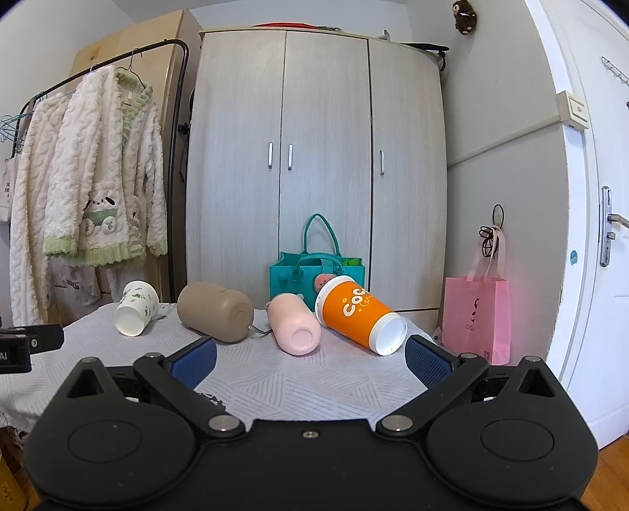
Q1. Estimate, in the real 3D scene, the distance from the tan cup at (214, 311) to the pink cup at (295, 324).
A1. I'd say 0.114m.

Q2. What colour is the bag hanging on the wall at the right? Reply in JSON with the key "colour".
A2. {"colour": "pink"}

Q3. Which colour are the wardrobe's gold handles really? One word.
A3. Silver

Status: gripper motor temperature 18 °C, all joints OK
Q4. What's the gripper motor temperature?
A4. 18 °C

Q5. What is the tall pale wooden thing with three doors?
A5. A wardrobe

